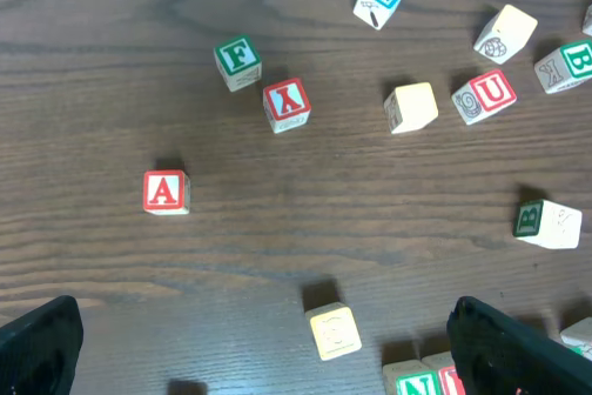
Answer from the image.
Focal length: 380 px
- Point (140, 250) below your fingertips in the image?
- no
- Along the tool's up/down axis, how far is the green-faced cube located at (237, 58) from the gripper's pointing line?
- 28 millimetres up
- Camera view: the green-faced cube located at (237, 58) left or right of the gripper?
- left
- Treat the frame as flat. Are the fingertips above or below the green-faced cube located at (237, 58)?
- below
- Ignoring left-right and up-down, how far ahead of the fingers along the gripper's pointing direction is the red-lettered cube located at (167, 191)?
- roughly 185 millimetres
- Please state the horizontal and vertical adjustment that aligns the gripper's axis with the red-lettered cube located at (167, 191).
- 71 millimetres left, 59 millimetres down
